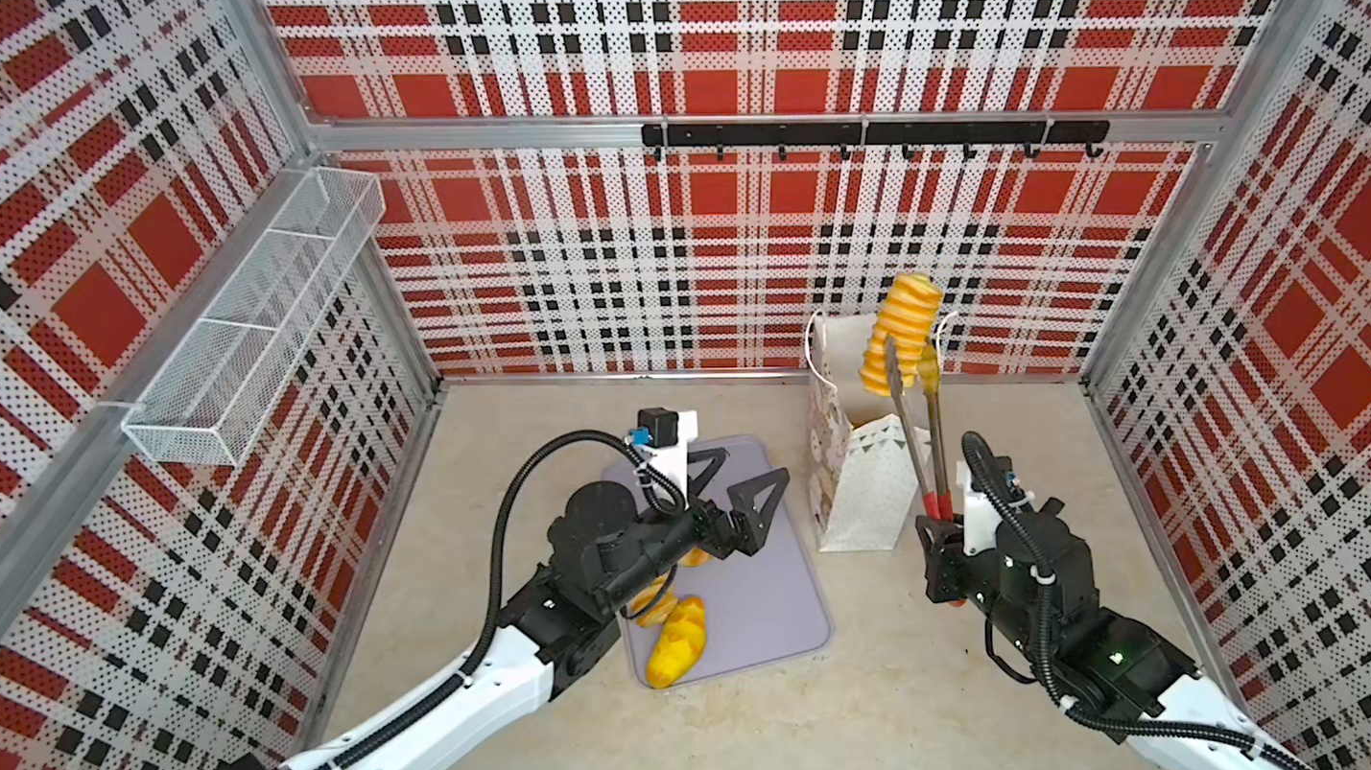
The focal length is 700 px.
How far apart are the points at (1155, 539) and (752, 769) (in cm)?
72.0
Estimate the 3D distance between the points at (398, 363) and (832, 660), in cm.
85.3
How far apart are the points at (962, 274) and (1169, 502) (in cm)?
47.4
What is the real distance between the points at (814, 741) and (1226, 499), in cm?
64.8
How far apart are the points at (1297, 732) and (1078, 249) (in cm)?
70.1
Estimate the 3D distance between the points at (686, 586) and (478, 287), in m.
0.588
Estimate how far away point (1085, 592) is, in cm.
55.3
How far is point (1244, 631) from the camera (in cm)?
92.1
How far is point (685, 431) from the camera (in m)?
0.623
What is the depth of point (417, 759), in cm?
45.6
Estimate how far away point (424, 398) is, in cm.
125.5
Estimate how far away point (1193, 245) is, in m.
1.015
